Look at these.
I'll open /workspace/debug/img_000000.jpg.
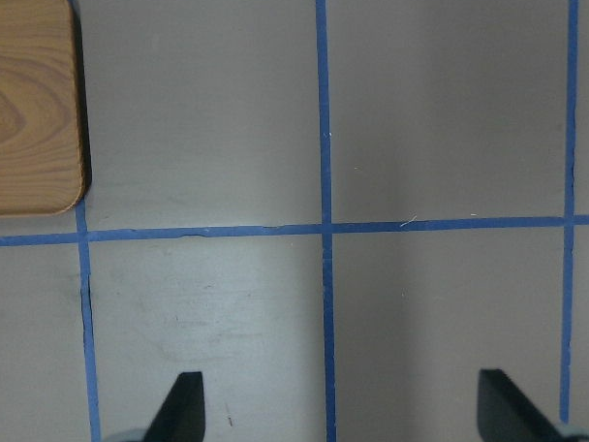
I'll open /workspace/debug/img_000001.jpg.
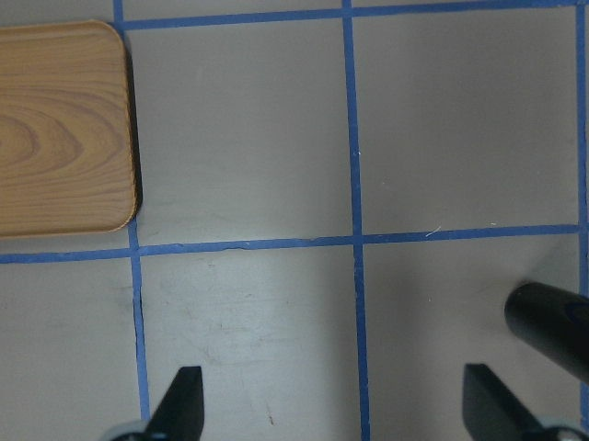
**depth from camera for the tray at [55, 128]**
It's about 452 millimetres away.

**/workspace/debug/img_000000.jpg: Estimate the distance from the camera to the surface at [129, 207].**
444 millimetres or so.

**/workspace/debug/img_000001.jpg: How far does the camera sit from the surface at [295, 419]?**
It's about 469 millimetres away.

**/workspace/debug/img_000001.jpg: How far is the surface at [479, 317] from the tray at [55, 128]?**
Just about 498 millimetres.

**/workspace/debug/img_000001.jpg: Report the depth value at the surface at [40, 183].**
It's roughly 455 millimetres from the lens.

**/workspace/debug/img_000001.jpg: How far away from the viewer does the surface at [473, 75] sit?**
447 millimetres or so.

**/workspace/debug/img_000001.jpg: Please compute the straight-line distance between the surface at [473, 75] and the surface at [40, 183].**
Estimated: 474 millimetres.

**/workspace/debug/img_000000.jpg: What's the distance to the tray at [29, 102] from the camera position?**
433 millimetres from the camera.

